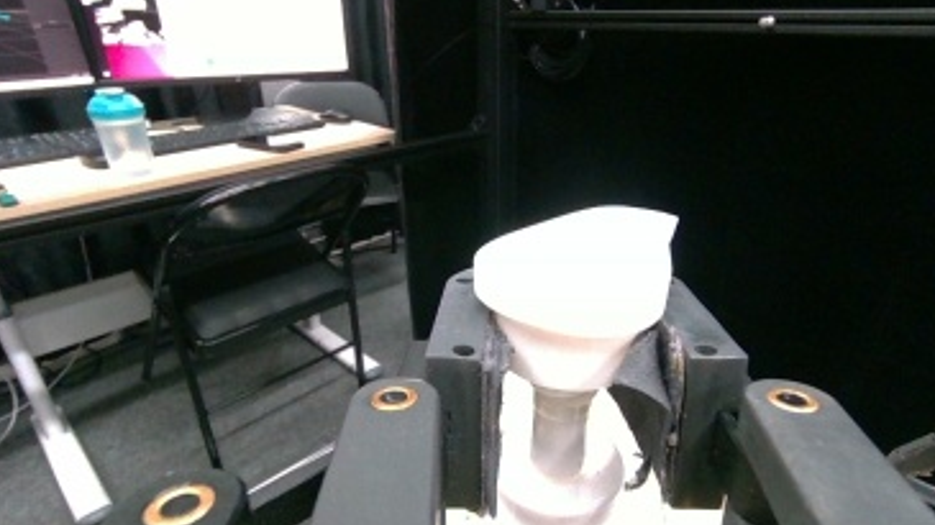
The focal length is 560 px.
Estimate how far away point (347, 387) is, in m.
1.69
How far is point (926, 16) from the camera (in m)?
0.86
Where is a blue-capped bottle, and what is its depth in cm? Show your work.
Pixel: (113, 111)
Endpoints: (112, 89), (127, 172)
Size in pixels = sqrt((127 - 112)**2 + (172 - 89)**2) = 84 px
Physical size ~ 15.3 cm
Depth = focal length * physical size / size in pixels = 560 * 15.3 / 84 = 102.0 cm
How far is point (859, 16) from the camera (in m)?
0.90
